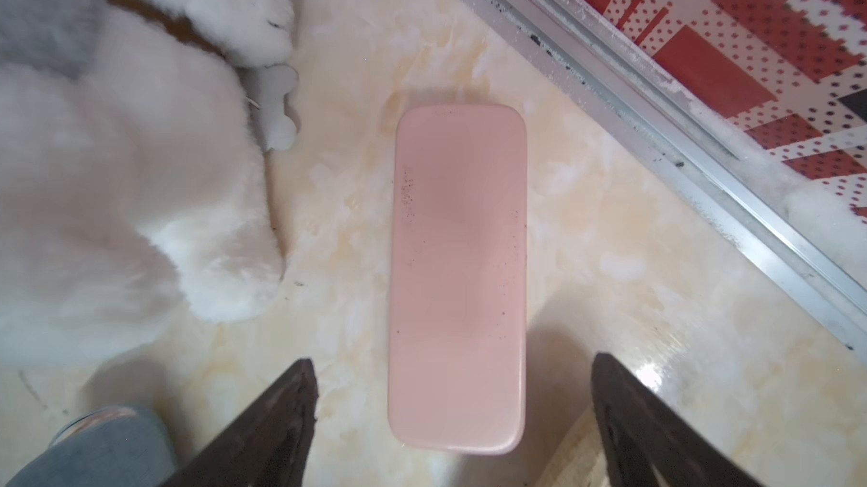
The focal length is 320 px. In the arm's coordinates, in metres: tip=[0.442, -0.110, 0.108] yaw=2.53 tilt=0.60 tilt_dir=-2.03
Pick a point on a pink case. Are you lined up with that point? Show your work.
Pink case: pixel (458, 265)
Spot straight below the gripper: (464, 327)
Gap right in the picture ≈ -0.003 m
Gap up in the picture ≈ 0.029 m
Picture right, in the arm's axes = (cos(yaw), sin(yaw)) = (cos(2.53), sin(2.53)) = (-0.819, 0.574)
Picture up, in the arm's axes = (-sin(yaw), cos(yaw)) = (-0.574, -0.819)
Move = gap right * picture right + gap up * picture up = -0.003 * (-0.819, 0.574) + 0.029 * (-0.574, -0.819) = (-0.014, -0.025) m
New position = tip + move = (0.442, -0.110) + (-0.014, -0.025) = (0.428, -0.135) m
Distance to move = sqrt((-0.014)^2 + (-0.025)^2) = 0.029 m
Lined up (within 0.02 m)? 0.029 >= 0.02, so no
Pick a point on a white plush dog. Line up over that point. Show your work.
White plush dog: pixel (111, 191)
Spot straight below the gripper: (464, 327)
Gap right in the picture ≈ -0.117 m
Gap up in the picture ≈ 0.055 m
Picture right, in the arm's axes = (cos(yaw), sin(yaw)) = (cos(2.53), sin(2.53)) = (-0.819, 0.574)
Picture up, in the arm's axes = (-sin(yaw), cos(yaw)) = (-0.574, -0.819)
Move = gap right * picture right + gap up * picture up = -0.117 * (-0.819, 0.574) + 0.055 * (-0.574, -0.819) = (0.064, -0.112) m
New position = tip + move = (0.442, -0.110) + (0.064, -0.112) = (0.506, -0.222) m
Distance to move = sqrt(0.064^2 + (-0.112)^2) = 0.129 m
Lined up before the move (within 0.02 m)? 0.129 >= 0.02, so no
